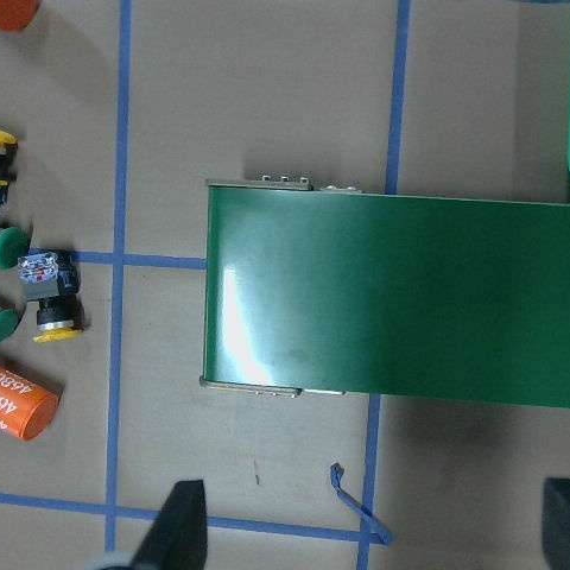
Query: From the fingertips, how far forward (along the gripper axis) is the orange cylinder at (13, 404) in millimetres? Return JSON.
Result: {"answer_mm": 303}
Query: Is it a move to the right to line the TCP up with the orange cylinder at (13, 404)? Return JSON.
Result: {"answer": false}
